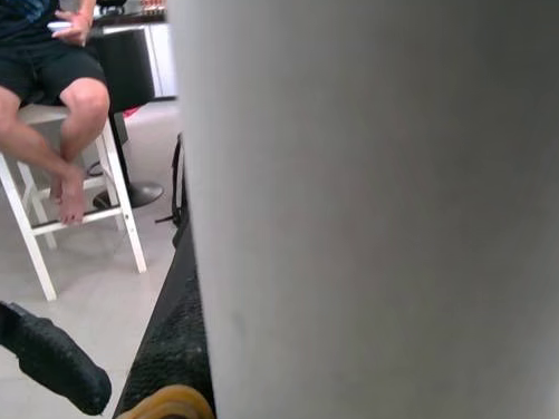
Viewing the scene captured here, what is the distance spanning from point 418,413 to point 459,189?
3.0 centimetres

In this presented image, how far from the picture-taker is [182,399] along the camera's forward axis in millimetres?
66

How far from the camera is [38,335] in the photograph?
20.8 cm

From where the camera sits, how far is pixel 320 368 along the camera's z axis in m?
0.06

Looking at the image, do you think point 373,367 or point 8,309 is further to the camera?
point 8,309

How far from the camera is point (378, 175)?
4.4cm

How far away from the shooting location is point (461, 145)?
4.2 centimetres

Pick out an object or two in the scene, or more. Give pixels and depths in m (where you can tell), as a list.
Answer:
- seated person [31, 57]
- white stool [129, 226]: 1.119 m

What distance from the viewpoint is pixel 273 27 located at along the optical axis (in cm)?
4.2

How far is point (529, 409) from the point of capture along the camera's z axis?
0.06 metres

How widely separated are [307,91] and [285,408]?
40 mm

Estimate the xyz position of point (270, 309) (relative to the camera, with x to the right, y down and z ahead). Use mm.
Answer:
(-1, 12, 54)

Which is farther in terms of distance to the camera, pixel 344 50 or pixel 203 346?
pixel 203 346

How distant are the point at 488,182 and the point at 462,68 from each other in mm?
11

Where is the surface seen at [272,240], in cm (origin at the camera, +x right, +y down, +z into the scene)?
(-0.1, 0.3, 5.0)

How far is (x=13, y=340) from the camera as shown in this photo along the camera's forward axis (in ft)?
0.68

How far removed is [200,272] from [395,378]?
0.090 ft

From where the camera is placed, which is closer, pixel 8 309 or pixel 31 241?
pixel 8 309
